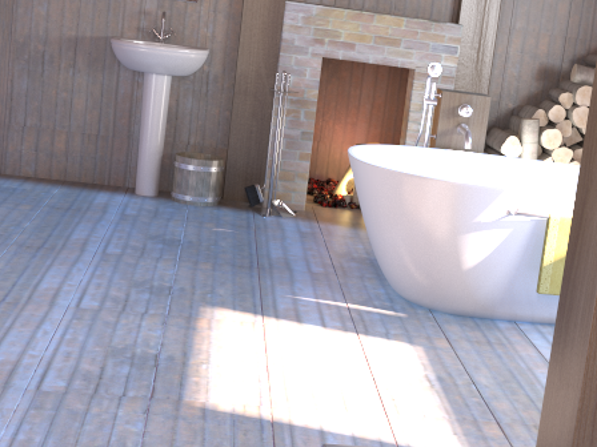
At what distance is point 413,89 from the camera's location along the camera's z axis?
7.48m

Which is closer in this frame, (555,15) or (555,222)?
(555,222)

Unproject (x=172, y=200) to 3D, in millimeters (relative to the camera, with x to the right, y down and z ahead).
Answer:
(-766, -144, 7432)

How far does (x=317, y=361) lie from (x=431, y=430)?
29.0 inches

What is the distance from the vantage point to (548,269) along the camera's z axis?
201 inches

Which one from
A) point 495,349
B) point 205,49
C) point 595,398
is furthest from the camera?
point 205,49

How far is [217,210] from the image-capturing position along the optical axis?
286 inches

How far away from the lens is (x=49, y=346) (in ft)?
14.3

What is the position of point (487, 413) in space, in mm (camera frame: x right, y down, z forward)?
(661, 669, 4113)

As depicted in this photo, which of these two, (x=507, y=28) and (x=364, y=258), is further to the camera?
(x=507, y=28)

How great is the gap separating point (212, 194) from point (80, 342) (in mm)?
3012

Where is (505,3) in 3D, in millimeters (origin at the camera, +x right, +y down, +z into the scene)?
(1348, -1441, 7611)

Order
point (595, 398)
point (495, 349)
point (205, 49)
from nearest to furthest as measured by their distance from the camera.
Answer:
1. point (595, 398)
2. point (495, 349)
3. point (205, 49)

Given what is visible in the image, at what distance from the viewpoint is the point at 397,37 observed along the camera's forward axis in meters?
7.41

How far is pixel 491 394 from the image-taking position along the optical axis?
4.32 meters

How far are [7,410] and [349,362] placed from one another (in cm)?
135

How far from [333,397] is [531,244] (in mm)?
1462

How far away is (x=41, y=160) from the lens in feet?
25.1

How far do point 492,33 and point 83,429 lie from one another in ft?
15.5

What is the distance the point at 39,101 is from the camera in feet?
24.9

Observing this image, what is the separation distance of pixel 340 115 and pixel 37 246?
352 centimetres

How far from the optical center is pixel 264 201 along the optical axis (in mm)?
7574

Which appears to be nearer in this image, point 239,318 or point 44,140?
point 239,318
